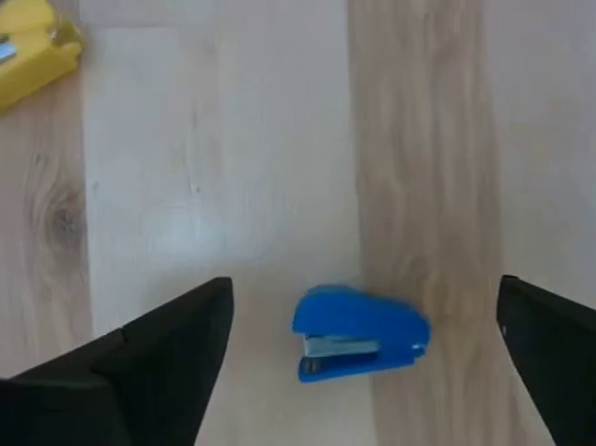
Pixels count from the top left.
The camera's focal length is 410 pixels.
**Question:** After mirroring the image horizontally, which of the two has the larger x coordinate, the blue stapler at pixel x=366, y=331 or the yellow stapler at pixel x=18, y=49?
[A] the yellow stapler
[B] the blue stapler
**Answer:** [A]

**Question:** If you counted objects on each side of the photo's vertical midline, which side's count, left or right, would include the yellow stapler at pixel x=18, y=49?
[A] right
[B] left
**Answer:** [B]

